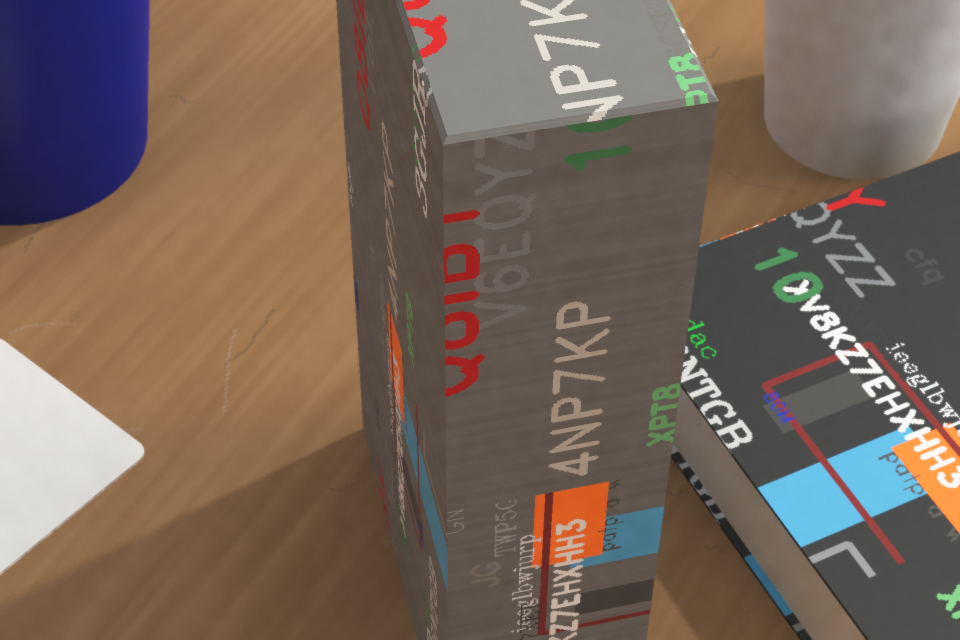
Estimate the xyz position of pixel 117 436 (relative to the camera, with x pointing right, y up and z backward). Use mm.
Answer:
(-83, -27, -432)

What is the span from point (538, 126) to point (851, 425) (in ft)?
0.568

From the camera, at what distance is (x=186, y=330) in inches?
17.92

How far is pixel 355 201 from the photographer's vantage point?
369 mm

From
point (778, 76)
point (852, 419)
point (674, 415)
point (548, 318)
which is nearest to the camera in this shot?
point (548, 318)

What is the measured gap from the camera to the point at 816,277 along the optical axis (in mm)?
432

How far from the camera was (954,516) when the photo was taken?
0.388 m

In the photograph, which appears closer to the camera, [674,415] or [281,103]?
[674,415]

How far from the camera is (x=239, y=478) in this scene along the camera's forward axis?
42.6 centimetres

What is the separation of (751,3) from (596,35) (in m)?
0.285

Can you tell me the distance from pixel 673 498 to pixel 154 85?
0.625 ft

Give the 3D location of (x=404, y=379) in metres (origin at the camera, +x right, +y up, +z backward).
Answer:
(-0.014, -0.011, -0.339)

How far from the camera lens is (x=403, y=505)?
0.378m

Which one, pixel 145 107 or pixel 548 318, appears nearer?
pixel 548 318

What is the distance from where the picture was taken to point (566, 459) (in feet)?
1.016

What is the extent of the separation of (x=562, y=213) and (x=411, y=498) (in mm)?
110

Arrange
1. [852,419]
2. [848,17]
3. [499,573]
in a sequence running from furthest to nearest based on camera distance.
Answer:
[848,17] > [852,419] > [499,573]

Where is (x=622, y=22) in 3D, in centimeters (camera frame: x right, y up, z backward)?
(2.0, 4.2, -26.7)

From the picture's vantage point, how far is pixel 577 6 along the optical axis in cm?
26.9

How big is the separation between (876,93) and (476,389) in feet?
0.689

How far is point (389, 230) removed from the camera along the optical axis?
1.062ft

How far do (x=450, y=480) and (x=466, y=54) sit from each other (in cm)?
7.7
